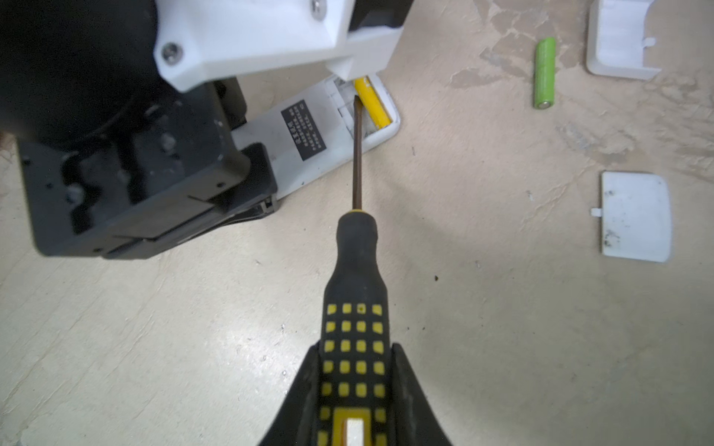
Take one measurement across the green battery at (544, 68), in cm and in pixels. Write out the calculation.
Real size: about 4.4 cm
Edge pixels: (543, 109), (545, 38)
Size in pixels = sqrt((545 - 543)^2 + (109 - 38)^2) = 71 px
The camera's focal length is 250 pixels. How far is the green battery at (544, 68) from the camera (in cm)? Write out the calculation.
Depth = focal length * real size / size in pixels = 250 * 4.4 / 71 = 15.5 cm
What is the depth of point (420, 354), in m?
0.152
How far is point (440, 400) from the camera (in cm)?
14.8
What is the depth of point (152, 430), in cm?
16.1
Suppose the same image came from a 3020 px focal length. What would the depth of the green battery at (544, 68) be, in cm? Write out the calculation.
Depth = focal length * real size / size in pixels = 3020 * 4.4 / 71 = 187.2 cm
